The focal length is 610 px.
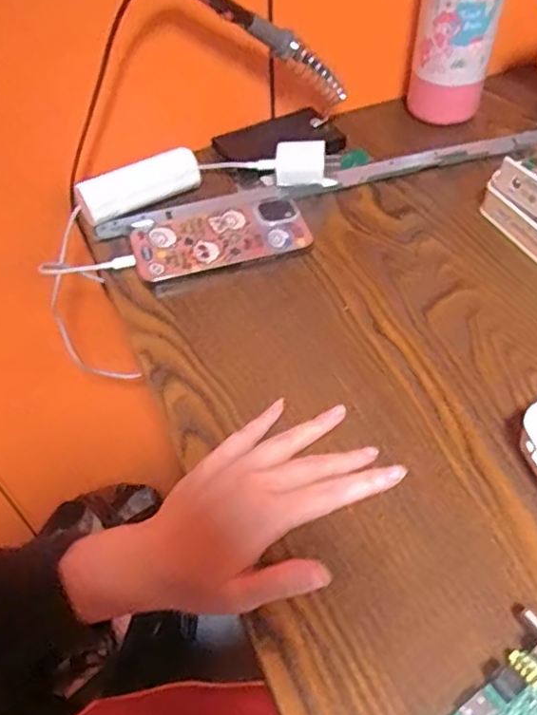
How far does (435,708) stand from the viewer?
0.29 m

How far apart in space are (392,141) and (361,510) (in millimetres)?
409

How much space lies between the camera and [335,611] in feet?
1.04

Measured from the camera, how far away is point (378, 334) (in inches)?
17.14

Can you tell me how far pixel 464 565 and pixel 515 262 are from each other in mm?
251

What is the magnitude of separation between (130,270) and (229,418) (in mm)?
159

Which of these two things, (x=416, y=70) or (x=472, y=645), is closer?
(x=472, y=645)

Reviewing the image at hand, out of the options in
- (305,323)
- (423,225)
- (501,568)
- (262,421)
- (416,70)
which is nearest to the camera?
(501,568)

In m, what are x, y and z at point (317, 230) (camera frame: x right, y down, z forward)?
(0.041, -0.106, 0.509)

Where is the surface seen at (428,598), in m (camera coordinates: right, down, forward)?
(0.086, 0.129, 0.322)

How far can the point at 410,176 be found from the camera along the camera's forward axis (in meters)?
0.55

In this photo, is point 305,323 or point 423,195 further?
point 423,195

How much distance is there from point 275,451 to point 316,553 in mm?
61

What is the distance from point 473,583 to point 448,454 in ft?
0.26

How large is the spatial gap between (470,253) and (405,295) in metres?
0.07

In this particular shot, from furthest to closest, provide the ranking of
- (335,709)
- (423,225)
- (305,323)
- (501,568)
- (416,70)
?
1. (416,70)
2. (423,225)
3. (305,323)
4. (501,568)
5. (335,709)

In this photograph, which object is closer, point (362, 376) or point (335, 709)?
point (335, 709)

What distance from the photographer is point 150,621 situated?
795 mm

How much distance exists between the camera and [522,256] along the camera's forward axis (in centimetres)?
47.6

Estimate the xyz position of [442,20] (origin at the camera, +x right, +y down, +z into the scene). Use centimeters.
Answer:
(14.9, -28.9, 52.9)

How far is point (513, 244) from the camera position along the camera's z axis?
48.7 centimetres

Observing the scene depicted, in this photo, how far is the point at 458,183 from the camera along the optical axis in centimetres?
54.3

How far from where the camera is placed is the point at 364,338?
431mm
